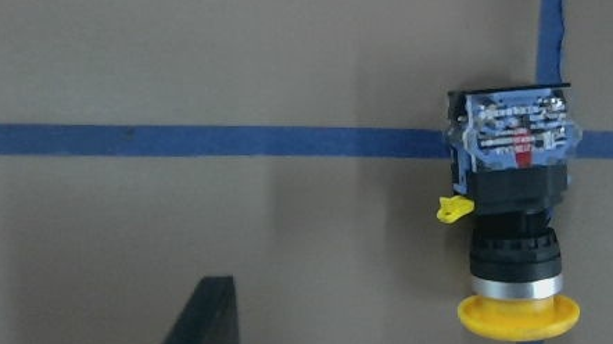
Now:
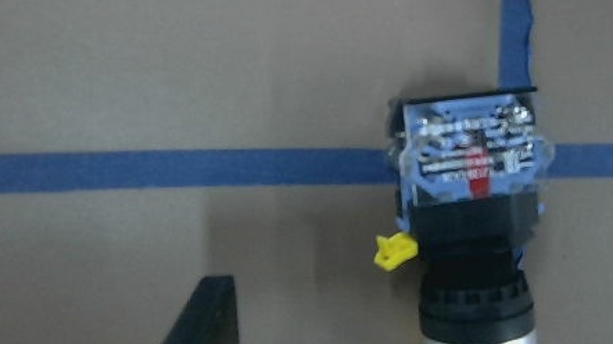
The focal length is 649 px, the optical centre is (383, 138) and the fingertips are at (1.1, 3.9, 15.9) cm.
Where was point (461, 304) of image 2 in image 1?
[506, 249]
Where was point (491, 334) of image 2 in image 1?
[528, 274]
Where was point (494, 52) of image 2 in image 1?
[533, 54]
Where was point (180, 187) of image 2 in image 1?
[282, 157]
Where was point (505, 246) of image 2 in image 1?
[541, 206]
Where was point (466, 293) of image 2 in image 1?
[511, 241]
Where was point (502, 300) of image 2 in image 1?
[538, 247]
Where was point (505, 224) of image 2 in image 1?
[542, 189]
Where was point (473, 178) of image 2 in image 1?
[519, 152]
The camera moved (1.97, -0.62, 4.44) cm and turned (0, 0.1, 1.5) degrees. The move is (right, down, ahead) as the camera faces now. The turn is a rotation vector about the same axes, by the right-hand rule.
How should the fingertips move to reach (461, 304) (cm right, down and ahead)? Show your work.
In image 1: (506, 249)
Lens distortion: small
Corrected for the turn = (506, 249) rotated by (0, -0.1, -1.5) degrees = (508, 246)
Parallax in y = 246 − 304 = -58 px
Pixels from centre = 246 − 138 = 108 px
Depth = (focal length × move down − pixels from centre × move ahead) / parallax = (649 × (-0.62) − 108 × 4.44) / (-58) = (-402.38 − 479.52) / (-58) = -881.9 / (-58) = 15.2 cm
Right of the camera = (x − centre x) × depth / focal length = (461 − 383) × 15.2 / 649 = 1.8 cm
Down from the camera = (y − centre y) × depth / focal length = (304 − 138) × 15.2 / 649 = 3.9 cm
From the fingertips = (right, down, depth) − fingertips = (1.8, 3.9, 15.2) − (1.1, 3.9, 15.9) = (0.7, 0.0, -0.7) cm
Between the fingers? yes
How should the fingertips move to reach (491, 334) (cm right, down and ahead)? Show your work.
In image 1: (528, 274)
Lens distortion: small
Corrected for the turn = (528, 274) rotated by (0, -0.1, -1.5) degrees = (530, 270)
Parallax in y = 270 − 334 = -64 px
Pixels from centre = 270 − 138 = 132 px
Depth = (focal length × move down − pixels from centre × move ahead) / parallax = (649 × (-0.62) − 132 × 4.44) / (-64) = (-402.38 − 586.08) / (-64) = -988.46 / (-64) = 15.4 cm
Right of the camera = (x − centre x) × depth / focal length = (491 − 383) × 15.4 / 649 = 2.6 cm
Down from the camera = (y − centre y) × depth / focal length = (334 − 138) × 15.4 / 649 = 4.7 cm
From the fingertips = (right, down, depth) − fingertips = (2.6, 4.7, 15.4) − (1.1, 3.9, 15.9) = (1.5, 0.8, -0.5) cm
Between the fingers? yes
